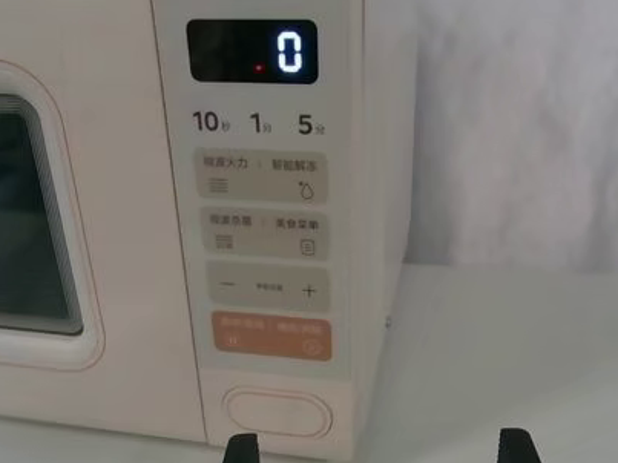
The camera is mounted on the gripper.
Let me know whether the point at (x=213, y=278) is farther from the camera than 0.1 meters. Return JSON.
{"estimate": true}
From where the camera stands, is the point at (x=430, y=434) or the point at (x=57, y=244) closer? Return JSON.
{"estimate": "point at (x=57, y=244)"}
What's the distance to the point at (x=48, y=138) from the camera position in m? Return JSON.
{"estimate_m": 0.276}
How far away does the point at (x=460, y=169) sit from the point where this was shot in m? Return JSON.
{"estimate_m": 0.602}
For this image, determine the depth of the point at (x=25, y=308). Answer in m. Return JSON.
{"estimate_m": 0.322}
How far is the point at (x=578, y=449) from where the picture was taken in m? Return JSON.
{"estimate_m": 0.334}
